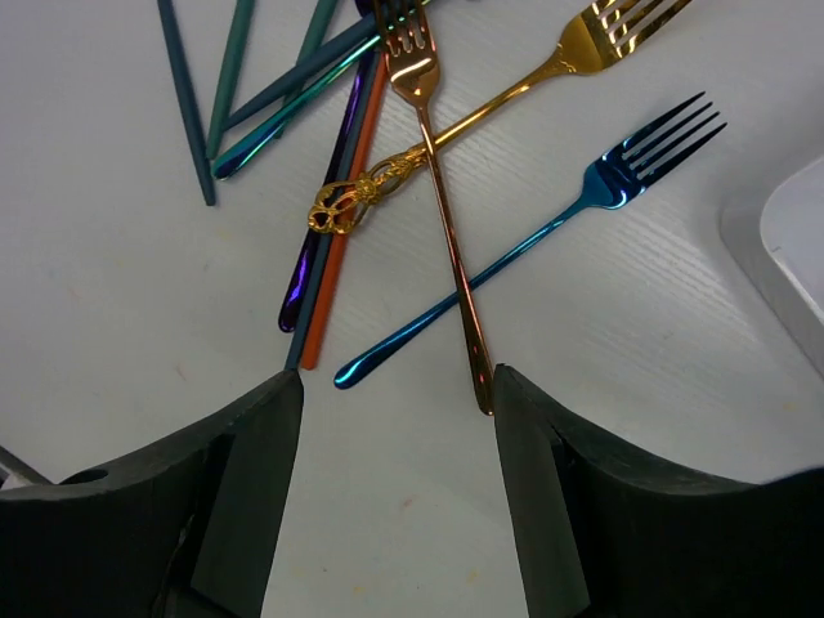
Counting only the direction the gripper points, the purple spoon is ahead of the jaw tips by 0.101 m.
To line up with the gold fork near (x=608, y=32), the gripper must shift right.
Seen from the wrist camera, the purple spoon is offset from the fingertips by 0.057 m to the left.
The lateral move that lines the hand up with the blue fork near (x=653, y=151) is 0.111 m to the right.
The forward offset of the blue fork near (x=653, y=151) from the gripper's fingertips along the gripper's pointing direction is 0.117 m.
